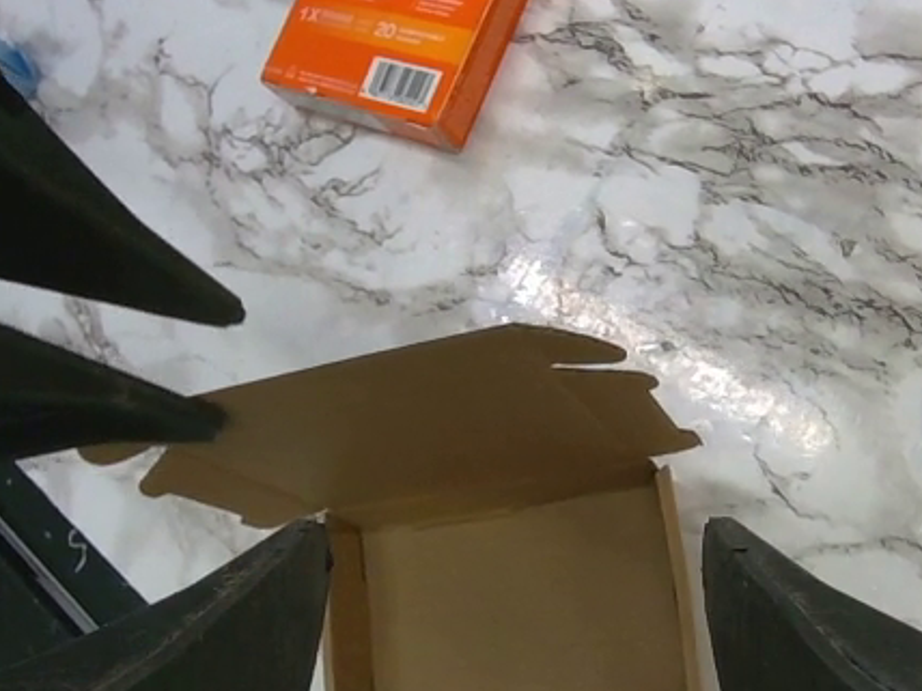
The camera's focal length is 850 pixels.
Tell me how much farther the gripper must advance to line up with the partly brown cardboard box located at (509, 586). Reply in plain English. In the gripper's forward direction, the gap from the tips to the partly brown cardboard box measures 0.074 m.
Where is the partly brown cardboard box left-right relative to the gripper fingers, and how far? Reply in plain English. The left-right offset of the partly brown cardboard box with respect to the end effector is 0.007 m left.
